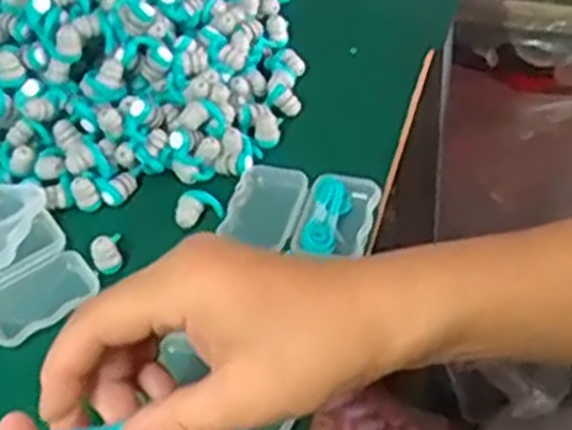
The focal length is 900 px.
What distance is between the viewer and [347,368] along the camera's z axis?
300 millimetres

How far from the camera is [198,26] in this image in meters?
0.54

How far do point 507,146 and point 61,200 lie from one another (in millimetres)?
564

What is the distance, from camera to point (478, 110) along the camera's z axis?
2.953 ft

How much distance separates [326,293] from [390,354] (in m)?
0.03

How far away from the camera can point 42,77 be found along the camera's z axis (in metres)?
0.51

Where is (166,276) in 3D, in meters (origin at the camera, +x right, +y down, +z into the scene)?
(-0.040, 0.021, 0.305)

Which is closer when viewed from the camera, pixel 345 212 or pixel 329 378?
pixel 329 378

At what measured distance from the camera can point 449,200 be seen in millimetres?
1016

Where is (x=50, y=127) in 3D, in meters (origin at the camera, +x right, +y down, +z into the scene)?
(-0.132, -0.049, 0.505)

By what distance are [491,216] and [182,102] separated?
0.59 metres

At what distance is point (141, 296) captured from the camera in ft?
1.00

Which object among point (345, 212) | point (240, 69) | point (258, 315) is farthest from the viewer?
point (240, 69)

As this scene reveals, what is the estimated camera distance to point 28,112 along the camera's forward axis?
0.50m

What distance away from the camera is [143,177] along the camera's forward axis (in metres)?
0.49

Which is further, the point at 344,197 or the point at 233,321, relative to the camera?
the point at 344,197

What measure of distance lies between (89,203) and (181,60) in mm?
94

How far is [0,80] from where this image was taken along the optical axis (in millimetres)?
500

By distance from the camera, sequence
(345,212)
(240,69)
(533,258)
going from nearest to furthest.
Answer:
(533,258) → (345,212) → (240,69)

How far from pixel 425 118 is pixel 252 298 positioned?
49.4 centimetres

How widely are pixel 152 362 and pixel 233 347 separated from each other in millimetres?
60

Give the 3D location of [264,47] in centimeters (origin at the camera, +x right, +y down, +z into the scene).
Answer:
(-1.3, -10.3, 55.1)

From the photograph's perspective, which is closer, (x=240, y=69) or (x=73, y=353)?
(x=73, y=353)
